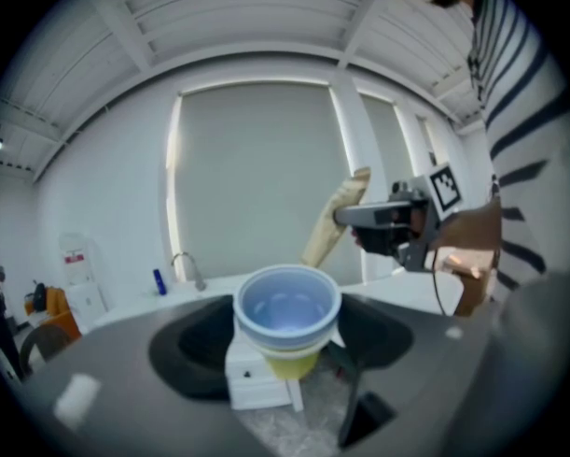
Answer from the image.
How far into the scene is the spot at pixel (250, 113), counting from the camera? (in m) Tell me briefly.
Roughly 0.998 m from the viewpoint.

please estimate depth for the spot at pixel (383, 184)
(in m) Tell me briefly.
The depth is 1.010 m.

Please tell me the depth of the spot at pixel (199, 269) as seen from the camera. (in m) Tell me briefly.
That's 0.969 m.

